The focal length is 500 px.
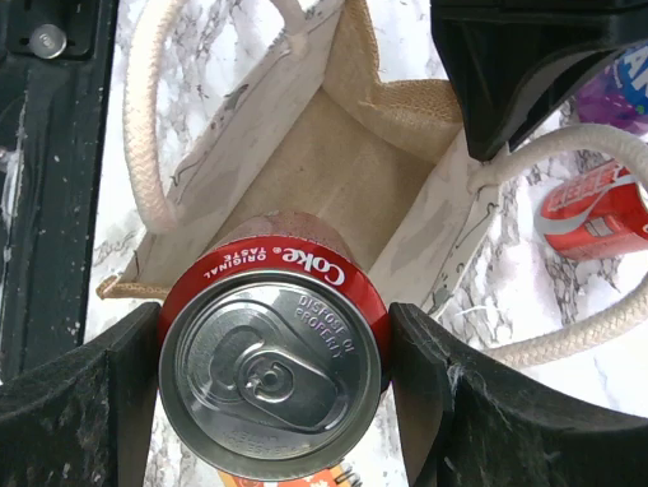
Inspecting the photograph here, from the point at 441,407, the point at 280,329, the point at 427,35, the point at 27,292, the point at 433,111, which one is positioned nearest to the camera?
the point at 441,407

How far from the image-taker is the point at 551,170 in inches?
16.51

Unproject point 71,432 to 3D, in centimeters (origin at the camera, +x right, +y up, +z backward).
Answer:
(-4.0, -3.0, -7.7)

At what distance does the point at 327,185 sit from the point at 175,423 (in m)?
0.302

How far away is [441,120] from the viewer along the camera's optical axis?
30.9 cm

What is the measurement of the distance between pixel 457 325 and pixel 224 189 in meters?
0.208

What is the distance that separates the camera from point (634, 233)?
312mm

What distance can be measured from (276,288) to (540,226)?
0.338 metres

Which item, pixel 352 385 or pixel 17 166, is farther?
pixel 17 166

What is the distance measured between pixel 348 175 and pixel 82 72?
237mm

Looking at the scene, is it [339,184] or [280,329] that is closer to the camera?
[280,329]

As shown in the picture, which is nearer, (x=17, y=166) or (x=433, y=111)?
(x=433, y=111)

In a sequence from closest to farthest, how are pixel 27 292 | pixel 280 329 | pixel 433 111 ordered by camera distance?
pixel 280 329 < pixel 433 111 < pixel 27 292

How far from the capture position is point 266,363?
11.8 centimetres

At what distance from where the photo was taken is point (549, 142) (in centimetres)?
22.5

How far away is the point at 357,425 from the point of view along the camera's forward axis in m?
0.122

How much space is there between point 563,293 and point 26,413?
410 mm

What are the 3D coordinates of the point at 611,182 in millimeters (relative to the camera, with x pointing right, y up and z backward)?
(177, 37, -314)

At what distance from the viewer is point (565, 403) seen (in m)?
0.077

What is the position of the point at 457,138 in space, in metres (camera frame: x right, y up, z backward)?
(0.081, 0.064, -0.309)

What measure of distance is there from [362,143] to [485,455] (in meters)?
0.355

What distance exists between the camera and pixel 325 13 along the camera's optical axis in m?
0.272

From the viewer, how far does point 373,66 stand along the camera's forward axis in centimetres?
29.8
